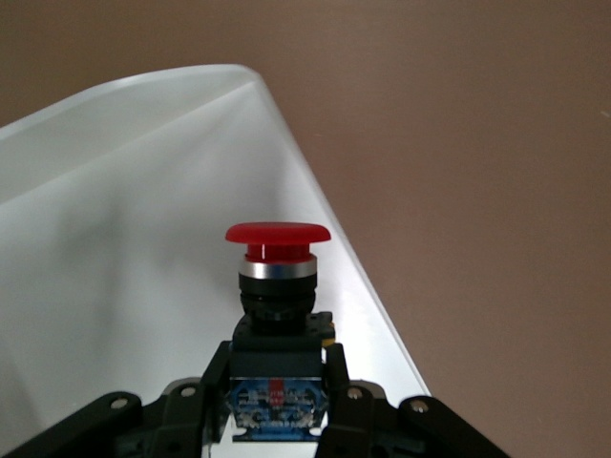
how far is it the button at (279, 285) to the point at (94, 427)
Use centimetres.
6.7 centimetres
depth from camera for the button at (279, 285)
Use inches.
5.2 inches
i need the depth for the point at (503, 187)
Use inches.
14.6 inches
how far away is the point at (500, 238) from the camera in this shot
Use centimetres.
37.3 centimetres
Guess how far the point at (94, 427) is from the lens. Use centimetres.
10.0 centimetres
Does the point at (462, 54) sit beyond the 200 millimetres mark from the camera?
yes
